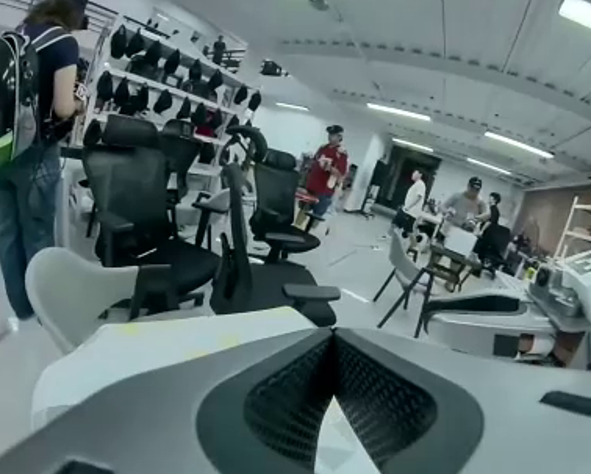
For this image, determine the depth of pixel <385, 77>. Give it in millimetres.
3035 millimetres.
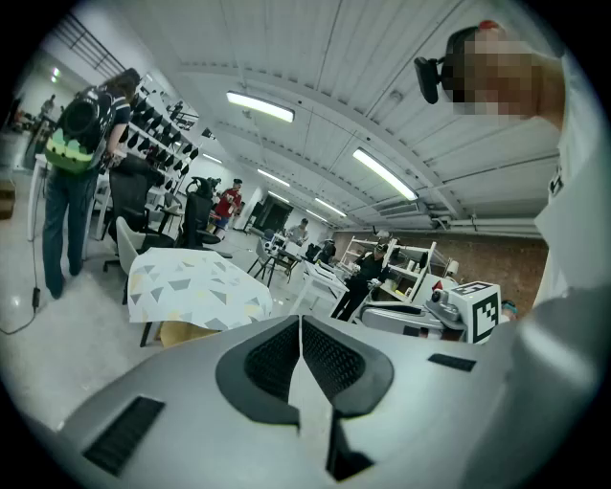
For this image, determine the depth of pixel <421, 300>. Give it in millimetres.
1633 millimetres.
